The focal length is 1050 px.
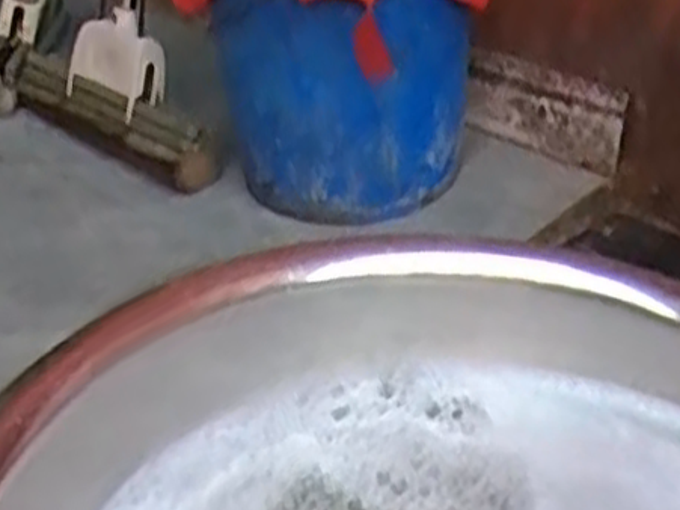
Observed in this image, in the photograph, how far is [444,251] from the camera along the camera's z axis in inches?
30.17

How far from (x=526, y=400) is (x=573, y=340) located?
0.190 ft

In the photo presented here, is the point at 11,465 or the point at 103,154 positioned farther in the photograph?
the point at 103,154

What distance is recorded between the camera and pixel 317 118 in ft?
3.517

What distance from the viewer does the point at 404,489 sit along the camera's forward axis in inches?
27.82

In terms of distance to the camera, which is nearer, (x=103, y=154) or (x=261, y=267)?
(x=261, y=267)

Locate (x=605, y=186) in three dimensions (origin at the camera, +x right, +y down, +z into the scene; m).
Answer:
(0.308, -0.079, 1.211)

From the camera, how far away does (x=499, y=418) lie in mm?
773

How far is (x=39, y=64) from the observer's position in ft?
4.887

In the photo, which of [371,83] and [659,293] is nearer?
[659,293]

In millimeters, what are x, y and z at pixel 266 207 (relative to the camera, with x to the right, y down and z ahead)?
(-81, -52, 1158)

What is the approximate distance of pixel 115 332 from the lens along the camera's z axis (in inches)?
27.38

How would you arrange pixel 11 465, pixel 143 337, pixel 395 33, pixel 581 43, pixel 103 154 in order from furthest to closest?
pixel 103 154
pixel 581 43
pixel 395 33
pixel 143 337
pixel 11 465

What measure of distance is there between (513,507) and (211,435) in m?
0.214

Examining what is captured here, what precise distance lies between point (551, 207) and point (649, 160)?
14.2 cm

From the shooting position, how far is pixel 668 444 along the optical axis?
29.38 inches

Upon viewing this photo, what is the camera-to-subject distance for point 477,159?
127.2 centimetres

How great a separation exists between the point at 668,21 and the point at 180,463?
701mm

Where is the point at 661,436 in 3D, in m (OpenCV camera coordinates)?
(0.229, 0.129, 0.754)

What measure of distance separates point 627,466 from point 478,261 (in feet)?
0.577

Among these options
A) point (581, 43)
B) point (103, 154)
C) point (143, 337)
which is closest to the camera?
point (143, 337)

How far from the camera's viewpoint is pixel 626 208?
1251 mm

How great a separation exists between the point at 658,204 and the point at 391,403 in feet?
1.860
